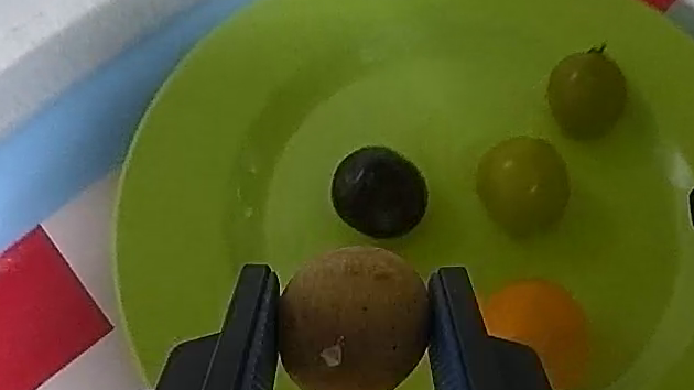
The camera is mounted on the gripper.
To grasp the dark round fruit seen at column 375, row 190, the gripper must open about 2.9 centimeters.
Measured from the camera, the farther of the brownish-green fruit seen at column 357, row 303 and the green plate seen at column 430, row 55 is the green plate.
